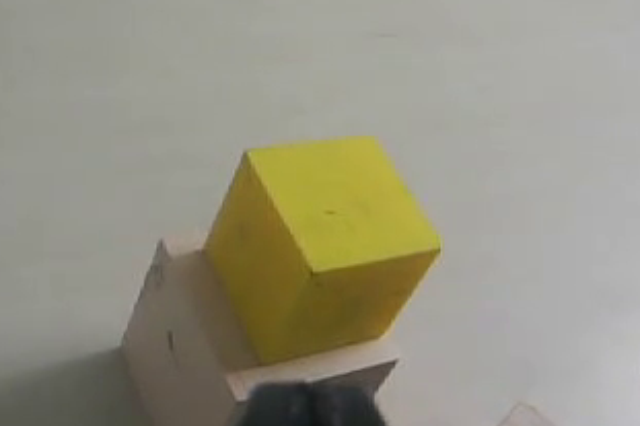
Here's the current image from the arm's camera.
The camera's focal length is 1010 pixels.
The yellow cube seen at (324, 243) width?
3.2 inches
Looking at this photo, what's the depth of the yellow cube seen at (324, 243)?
13.9 inches
